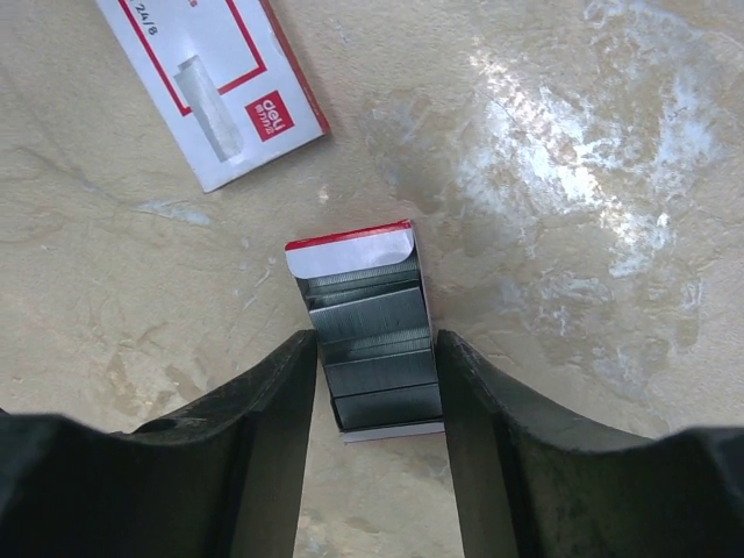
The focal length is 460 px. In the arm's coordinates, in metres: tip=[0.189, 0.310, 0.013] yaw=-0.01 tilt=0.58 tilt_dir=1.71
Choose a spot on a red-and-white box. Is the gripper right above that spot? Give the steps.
Red-and-white box: at (215, 64)
Where the gripper would land: (376, 341)
Offset right in the picture ≈ -0.041 m
Offset up in the picture ≈ 0.082 m
Picture right, in the arm's axes = (cos(yaw), sin(yaw)) = (cos(-0.01), sin(-0.01)) = (1.000, -0.010)
Picture up, in the arm's axes = (-sin(yaw), cos(yaw)) = (0.010, 1.000)
Move = offset right * picture right + offset up * picture up = -0.041 * (1.000, -0.010) + 0.082 * (0.010, 1.000) = (-0.040, 0.082) m
Target = tip + move = (0.189, 0.310) + (-0.040, 0.082) = (0.149, 0.392) m
Distance to move = sqrt((-0.040)^2 + 0.082^2) = 0.091 m
Lined up (within 0.02 m)? 0.091 >= 0.02, so no
